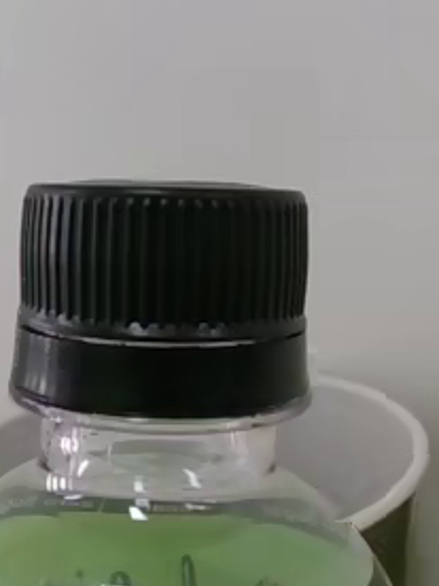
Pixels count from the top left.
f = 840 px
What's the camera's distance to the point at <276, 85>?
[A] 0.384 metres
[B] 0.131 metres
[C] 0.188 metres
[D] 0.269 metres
A
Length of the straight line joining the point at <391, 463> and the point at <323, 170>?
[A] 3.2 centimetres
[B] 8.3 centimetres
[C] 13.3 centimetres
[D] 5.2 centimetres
C
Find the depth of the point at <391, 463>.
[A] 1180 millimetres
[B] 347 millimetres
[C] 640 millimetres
B
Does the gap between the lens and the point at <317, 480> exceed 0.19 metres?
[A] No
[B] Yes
B
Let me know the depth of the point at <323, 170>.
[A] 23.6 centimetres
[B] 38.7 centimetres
B
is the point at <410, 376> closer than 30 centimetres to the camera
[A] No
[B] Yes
A
